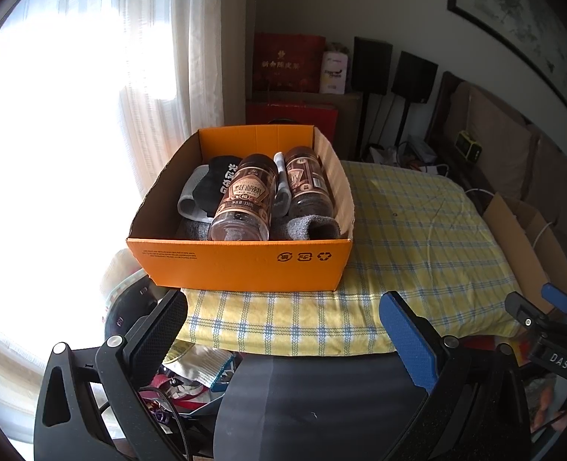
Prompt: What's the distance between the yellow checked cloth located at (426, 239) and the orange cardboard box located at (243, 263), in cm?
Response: Around 30.5 cm.

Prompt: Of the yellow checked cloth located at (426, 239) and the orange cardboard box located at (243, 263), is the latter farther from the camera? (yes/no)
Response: No.

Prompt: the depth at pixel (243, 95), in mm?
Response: Around 491 mm.

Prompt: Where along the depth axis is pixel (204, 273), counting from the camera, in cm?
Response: Around 23.6 cm.

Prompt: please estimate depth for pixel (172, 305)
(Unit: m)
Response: Around 0.088 m.

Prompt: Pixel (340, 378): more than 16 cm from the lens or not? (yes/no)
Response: Yes.

